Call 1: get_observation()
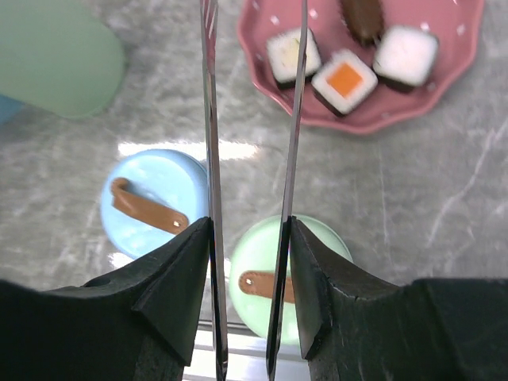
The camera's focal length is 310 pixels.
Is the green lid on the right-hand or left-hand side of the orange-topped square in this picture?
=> left
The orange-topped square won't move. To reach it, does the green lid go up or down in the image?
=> up
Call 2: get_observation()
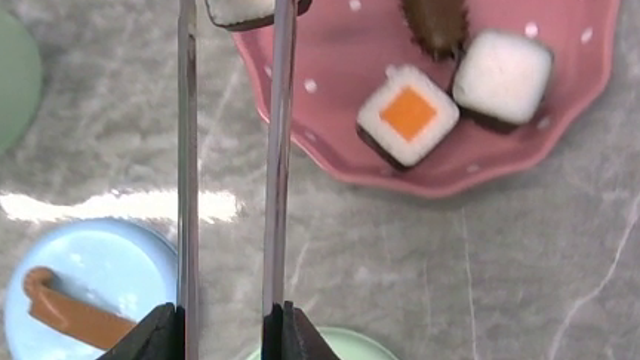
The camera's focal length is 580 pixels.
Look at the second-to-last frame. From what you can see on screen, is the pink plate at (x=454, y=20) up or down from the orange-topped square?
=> up
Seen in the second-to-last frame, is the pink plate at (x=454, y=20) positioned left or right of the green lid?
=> right
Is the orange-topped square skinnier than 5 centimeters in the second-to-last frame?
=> yes
